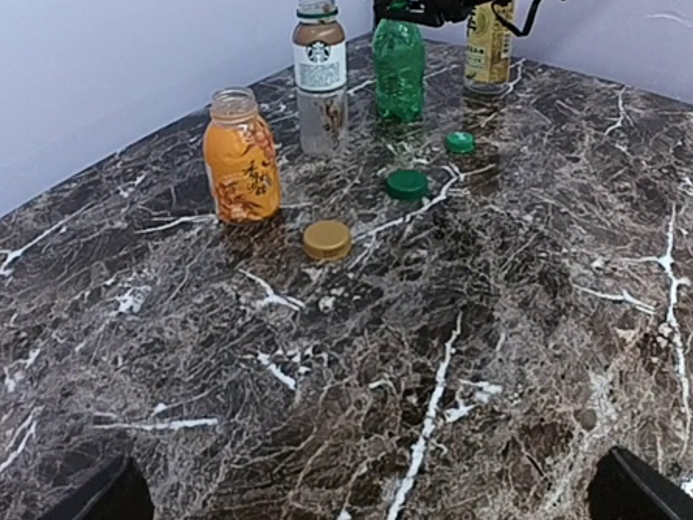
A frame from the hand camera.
1. In a horizontally flipped copy of this photo, which side of the bottle at (240, 151) would the dark green cap at (406, 185) be on: left or right?
left
2. Which way would a fan aimed from the bottle at (240, 151) at the dark green cap at (406, 185) push the air, left or right as seen by the camera?
right
